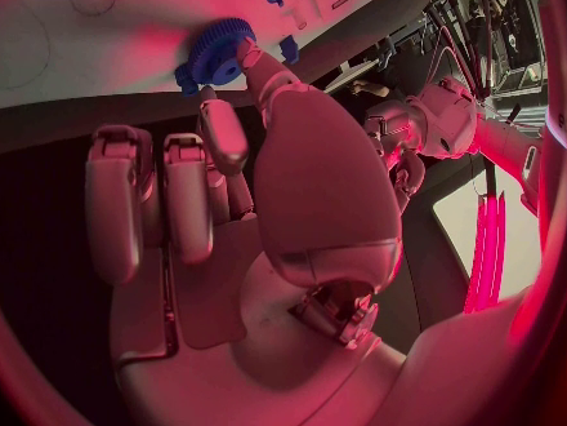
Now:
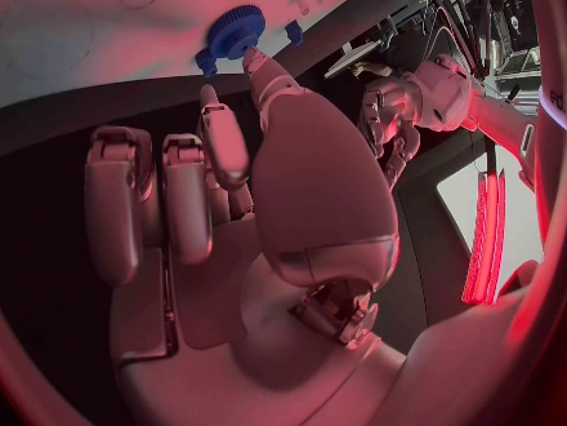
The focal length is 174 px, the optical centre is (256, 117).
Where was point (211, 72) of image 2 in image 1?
[192, 91]
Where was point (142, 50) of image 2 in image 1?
[110, 63]
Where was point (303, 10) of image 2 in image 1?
[299, 25]
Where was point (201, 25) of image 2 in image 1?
[178, 36]
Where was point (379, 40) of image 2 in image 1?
[377, 59]
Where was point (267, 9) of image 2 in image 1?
[256, 22]
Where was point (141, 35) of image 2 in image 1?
[105, 46]
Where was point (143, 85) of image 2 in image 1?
[119, 100]
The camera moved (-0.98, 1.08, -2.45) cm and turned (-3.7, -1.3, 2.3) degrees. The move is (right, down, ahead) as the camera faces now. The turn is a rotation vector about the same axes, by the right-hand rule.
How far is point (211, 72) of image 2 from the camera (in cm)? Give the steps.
In image 1: (192, 91)
Lens distortion: too large to triangulate
Depth ≈ 18.1 cm
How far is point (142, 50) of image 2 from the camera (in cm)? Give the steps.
In image 1: (110, 63)
Lens distortion: too large to triangulate
Depth ≈ 11.9 cm
